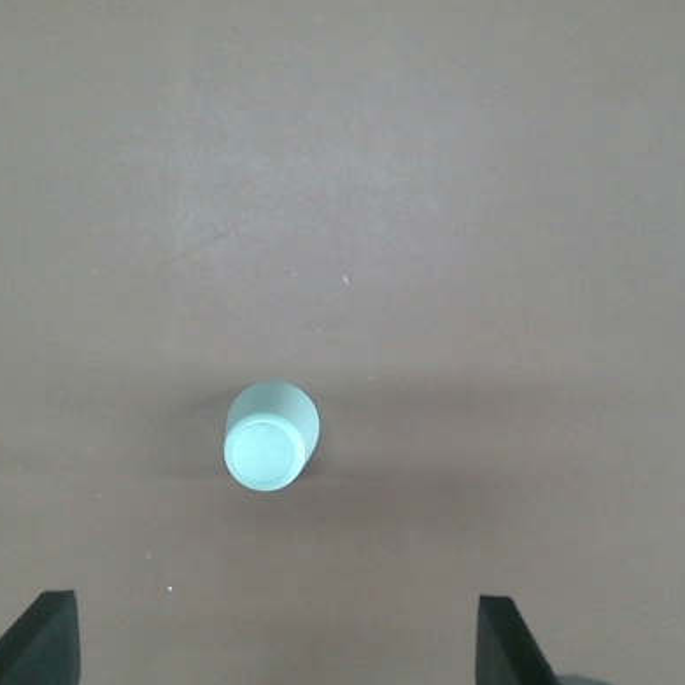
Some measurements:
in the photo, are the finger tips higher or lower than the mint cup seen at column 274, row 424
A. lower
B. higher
A.

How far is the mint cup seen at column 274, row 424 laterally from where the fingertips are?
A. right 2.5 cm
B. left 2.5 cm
B.

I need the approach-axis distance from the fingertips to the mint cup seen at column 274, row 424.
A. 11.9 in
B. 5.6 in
A.

